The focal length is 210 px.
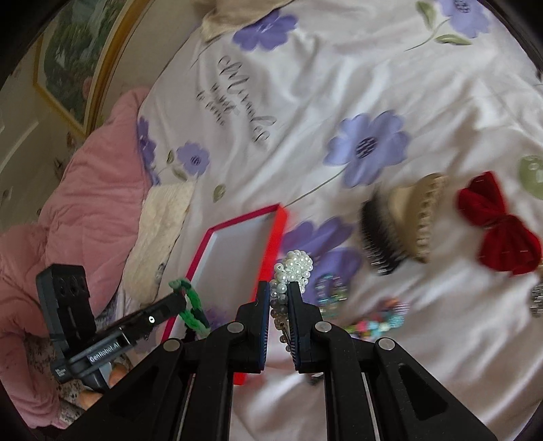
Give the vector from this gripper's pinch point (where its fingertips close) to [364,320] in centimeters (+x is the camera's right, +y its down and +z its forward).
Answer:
(9.0, 5.3, 5.8)

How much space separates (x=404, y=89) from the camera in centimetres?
27.3

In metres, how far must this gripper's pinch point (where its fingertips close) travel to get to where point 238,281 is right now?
0.227

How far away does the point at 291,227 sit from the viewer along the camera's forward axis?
343 millimetres

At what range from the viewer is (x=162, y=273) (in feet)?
1.819

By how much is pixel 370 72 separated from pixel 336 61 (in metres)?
0.075

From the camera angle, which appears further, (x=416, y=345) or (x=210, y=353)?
(x=416, y=345)

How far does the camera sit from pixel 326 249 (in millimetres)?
276

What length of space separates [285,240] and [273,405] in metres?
0.240

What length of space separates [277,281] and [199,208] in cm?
54.1

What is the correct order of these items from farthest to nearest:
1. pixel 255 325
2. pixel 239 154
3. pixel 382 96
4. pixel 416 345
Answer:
pixel 239 154 > pixel 382 96 > pixel 416 345 > pixel 255 325

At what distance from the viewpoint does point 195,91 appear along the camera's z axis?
1.468ft

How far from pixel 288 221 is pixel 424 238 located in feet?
0.740

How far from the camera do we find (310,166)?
0.378 metres

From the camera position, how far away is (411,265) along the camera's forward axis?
18.3 centimetres

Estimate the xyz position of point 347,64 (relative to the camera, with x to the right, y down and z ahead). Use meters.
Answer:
(0.151, -0.354, 0.314)

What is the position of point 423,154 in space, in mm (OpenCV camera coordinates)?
(214, -113, 231)

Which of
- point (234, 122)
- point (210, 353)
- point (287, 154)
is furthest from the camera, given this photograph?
point (234, 122)

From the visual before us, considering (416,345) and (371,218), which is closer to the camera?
(416,345)

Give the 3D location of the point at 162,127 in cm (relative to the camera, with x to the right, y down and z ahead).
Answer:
(-38.7, -35.9, 57.1)

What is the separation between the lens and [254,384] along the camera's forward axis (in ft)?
0.663

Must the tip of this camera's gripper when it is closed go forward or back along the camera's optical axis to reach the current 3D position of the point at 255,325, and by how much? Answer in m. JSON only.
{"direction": "back", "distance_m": 0.042}

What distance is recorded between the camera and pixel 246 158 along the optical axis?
0.515m

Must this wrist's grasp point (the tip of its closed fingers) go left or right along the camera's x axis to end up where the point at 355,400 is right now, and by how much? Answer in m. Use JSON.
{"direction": "right", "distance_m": 0.023}

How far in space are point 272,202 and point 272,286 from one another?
0.970 ft

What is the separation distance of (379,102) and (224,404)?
1.493 ft

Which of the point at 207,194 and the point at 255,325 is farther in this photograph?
the point at 207,194
